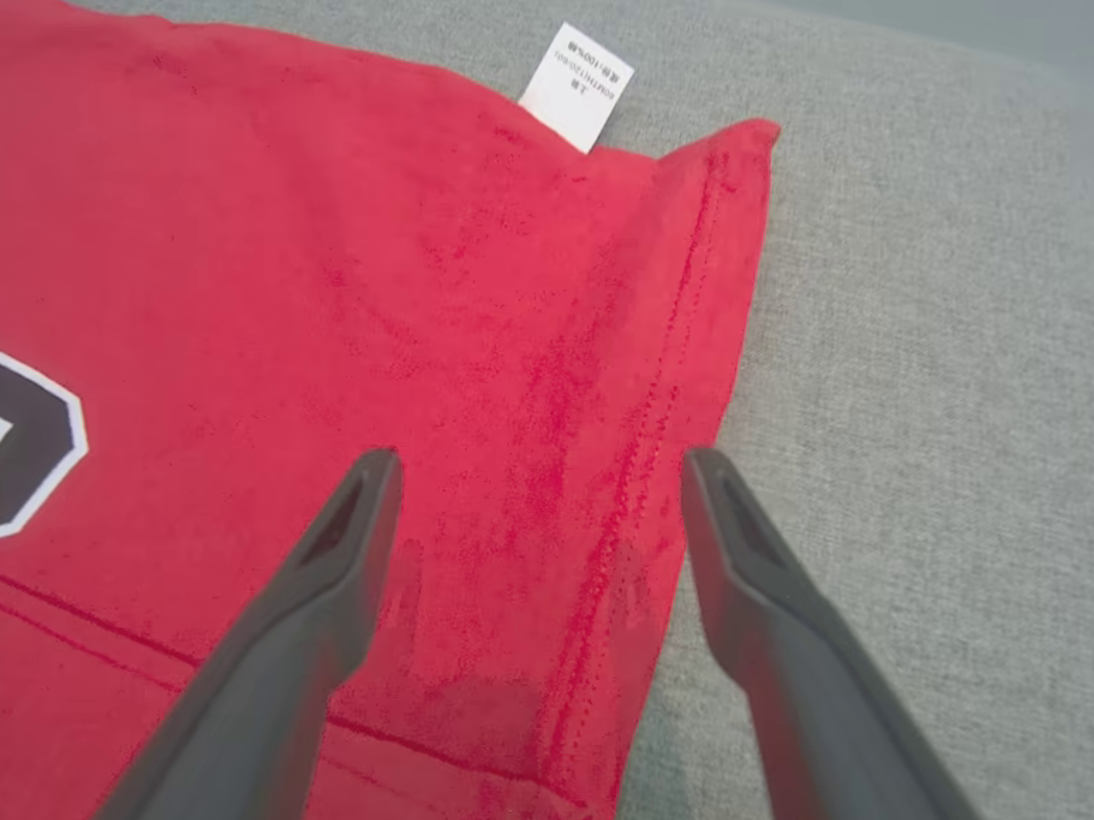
Input: Quick check: width of the label @ (578, 79)? I need it in cm. Reply in plain English.
Output: 2.4cm wide.
Input: Please report the distance between the lens and the label @ (578, 79). I need it in cm. Reply in plain English.
Output: Maybe 19.9cm.
Input: Guess how far the garment @ (77, 263) is from the lens. I need it in cm. Reply in plain English.
Output: 17.9cm or so.
Input: For the log: distance between the garment @ (77, 263) and the label @ (578, 79)? I need it in cm. Reply in plain English.
Output: approx 14.4cm
